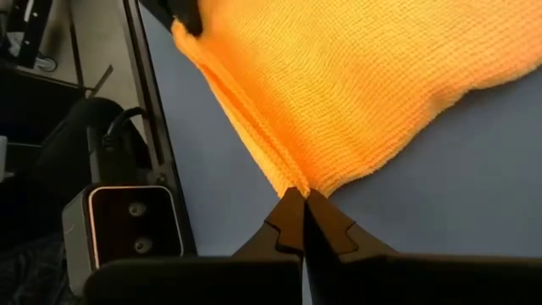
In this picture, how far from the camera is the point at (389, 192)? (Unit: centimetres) 11.1 cm
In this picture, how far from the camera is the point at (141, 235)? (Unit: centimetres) 13.2 cm
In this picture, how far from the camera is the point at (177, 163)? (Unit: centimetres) 16.9 cm
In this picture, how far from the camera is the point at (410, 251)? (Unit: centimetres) 10.5 cm
